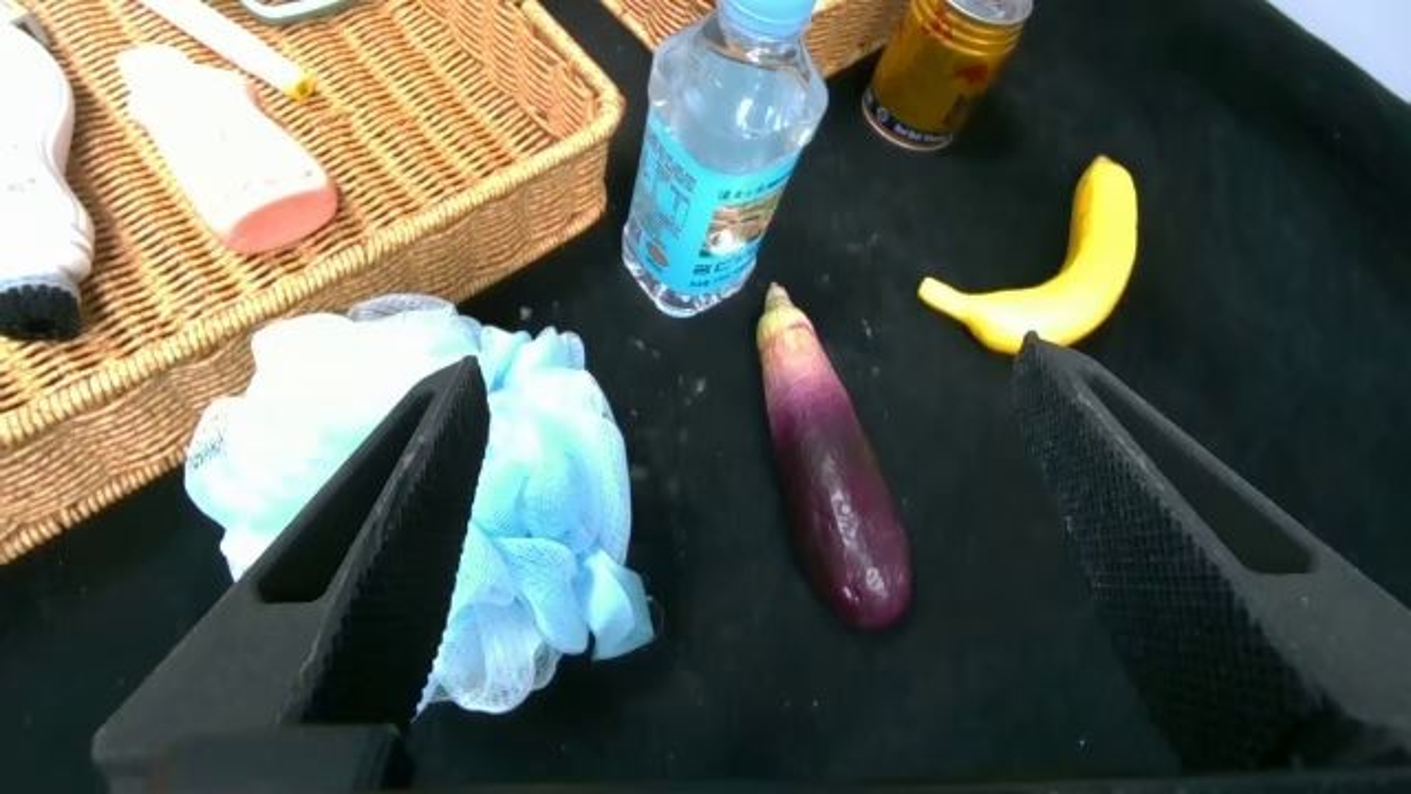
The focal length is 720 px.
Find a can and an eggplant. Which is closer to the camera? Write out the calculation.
Can: pixel (953, 45), depth ≈ 38.9 cm
Eggplant: pixel (849, 537), depth ≈ 28.7 cm
Comparison: 28.7 < 38.9
Answer: eggplant
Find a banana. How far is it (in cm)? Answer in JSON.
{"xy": [1054, 309], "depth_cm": 37.5}
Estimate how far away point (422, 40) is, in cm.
39.3
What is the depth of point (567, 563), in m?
0.22
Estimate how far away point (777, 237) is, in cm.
39.3
